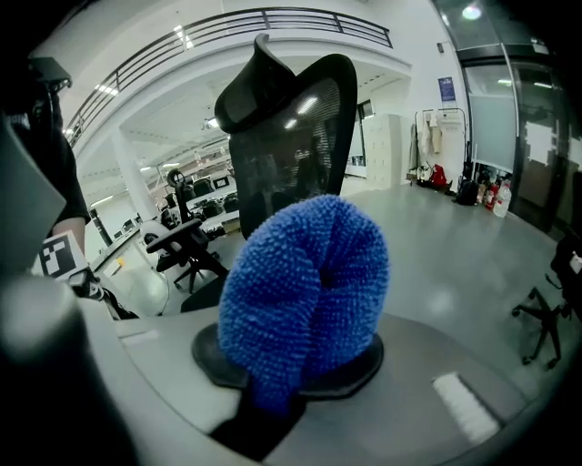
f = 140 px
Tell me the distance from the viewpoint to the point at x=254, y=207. approx. 45.7cm
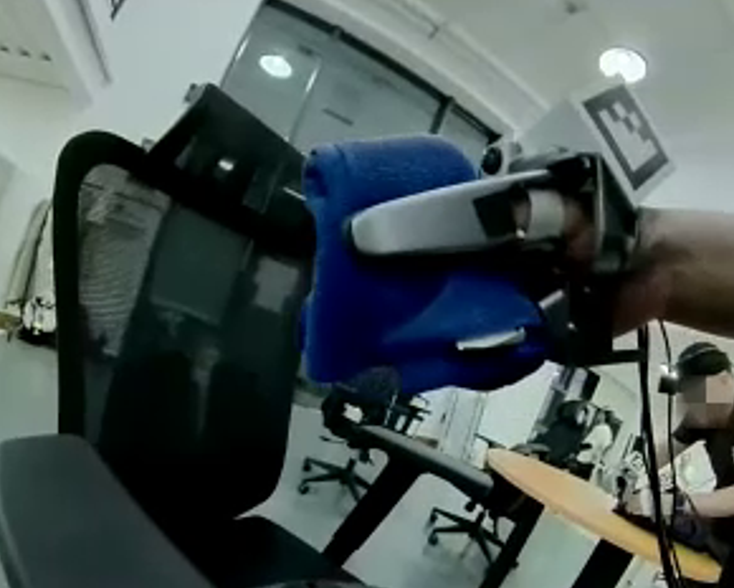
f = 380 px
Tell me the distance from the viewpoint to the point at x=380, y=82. approx. 478.3cm
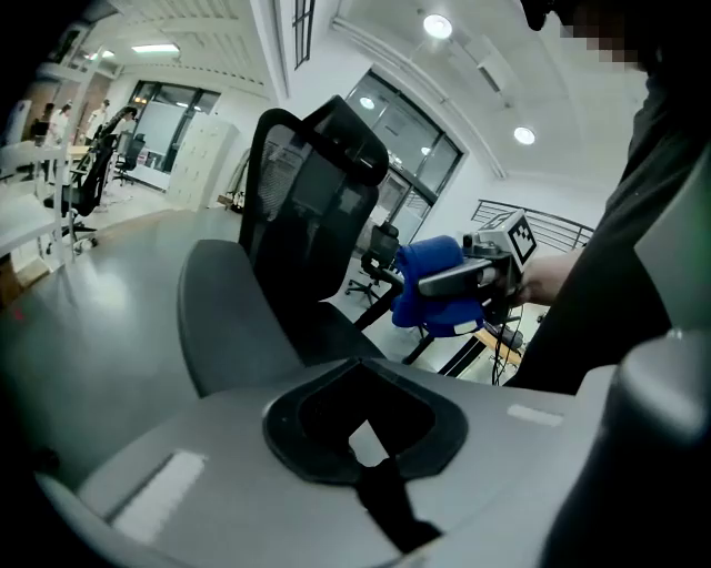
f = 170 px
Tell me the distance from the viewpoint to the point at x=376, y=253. approx. 226.7cm
